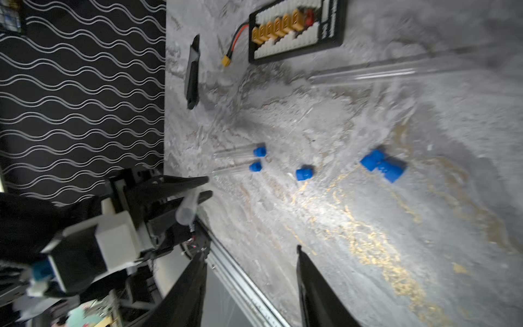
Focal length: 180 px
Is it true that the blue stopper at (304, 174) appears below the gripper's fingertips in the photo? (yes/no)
No.

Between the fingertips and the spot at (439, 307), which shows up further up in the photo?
The fingertips are further up in the photo.

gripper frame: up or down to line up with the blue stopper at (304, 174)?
It's down in the gripper's frame.

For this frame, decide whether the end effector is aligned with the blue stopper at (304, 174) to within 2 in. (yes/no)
no

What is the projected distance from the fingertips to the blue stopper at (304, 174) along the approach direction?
160 mm in the pointing direction.

